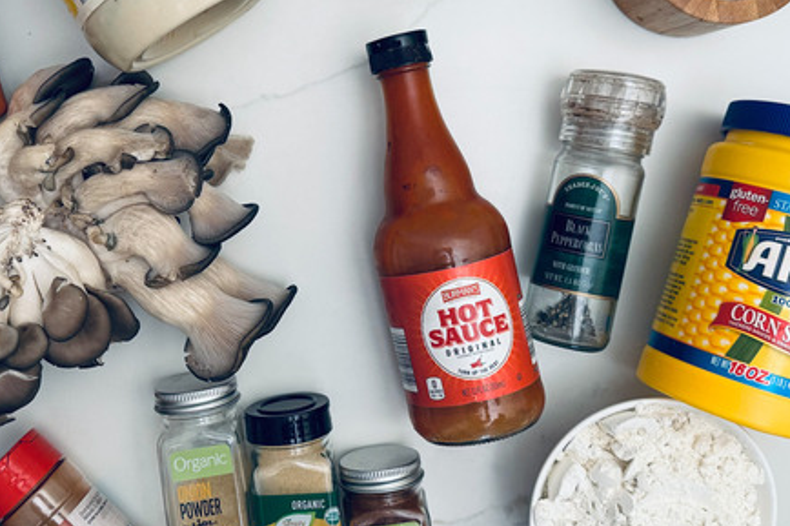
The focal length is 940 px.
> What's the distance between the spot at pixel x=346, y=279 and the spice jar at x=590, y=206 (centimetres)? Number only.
13.0
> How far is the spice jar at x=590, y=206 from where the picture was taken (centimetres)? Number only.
45.8
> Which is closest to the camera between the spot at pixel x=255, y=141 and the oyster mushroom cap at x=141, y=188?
oyster mushroom cap at x=141, y=188
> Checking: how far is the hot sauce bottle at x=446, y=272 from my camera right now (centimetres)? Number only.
42.9
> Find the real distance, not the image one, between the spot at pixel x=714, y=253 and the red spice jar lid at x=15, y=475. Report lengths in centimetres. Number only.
34.6
